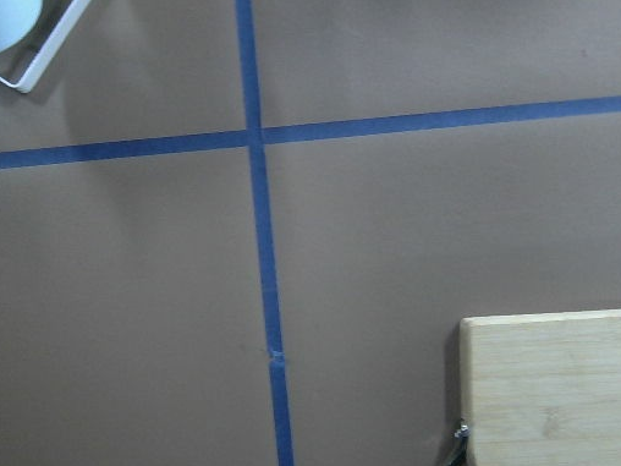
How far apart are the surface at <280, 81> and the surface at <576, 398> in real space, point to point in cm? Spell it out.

twenty-six centimetres

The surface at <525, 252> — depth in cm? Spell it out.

thirty-six centimetres

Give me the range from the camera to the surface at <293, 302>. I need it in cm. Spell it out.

thirty-five centimetres

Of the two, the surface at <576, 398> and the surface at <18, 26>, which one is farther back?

the surface at <576, 398>

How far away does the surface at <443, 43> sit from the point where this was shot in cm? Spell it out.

thirty-six centimetres

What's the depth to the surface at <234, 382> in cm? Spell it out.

thirty-five centimetres

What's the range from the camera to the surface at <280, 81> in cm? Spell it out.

thirty-five centimetres

